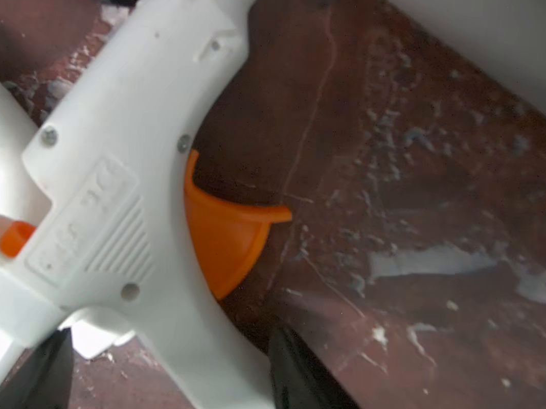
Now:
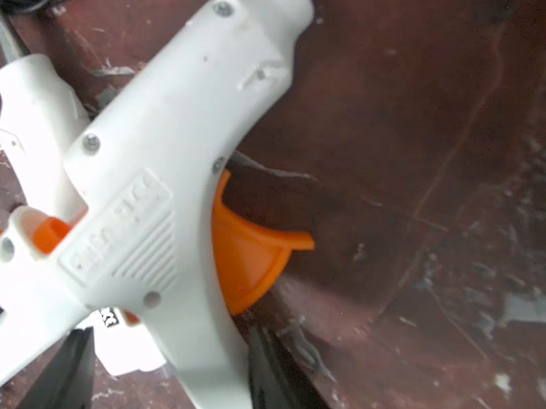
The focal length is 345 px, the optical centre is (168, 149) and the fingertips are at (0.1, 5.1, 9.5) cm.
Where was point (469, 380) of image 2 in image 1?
[352, 338]
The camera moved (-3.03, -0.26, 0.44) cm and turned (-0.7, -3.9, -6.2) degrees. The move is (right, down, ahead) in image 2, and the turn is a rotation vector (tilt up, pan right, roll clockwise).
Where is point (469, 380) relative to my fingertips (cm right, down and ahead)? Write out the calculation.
Same point in image 1: (352, 338)
Lens distortion: small
Without the rotation = (352, 338) rotated by (0.7, 3.9, 6.2) degrees = (359, 360)
Parallax in x = 359 − 469 = -110 px
Pixels from centre = 359 − 168 = 191 px
Depth = (focal length × move right − pixels from centre × move ahead) ÷ parallax = (345 × (-3.03) − 191 × 0.44) ÷ (-110) = (-1045.35 − 84.04) ÷ (-110) = -1129.39 ÷ (-110) = 10.3 cm
Right of the camera ≈ 9.0 cm
Down from the camera ≈ 6.4 cm
Offset = (right, down, depth) − fingertips = (9.0, 6.4, 10.3) − (0.1, 5.1, 9.5) = (8.9, 1.3, 0.8) cm
Between the fingers? no
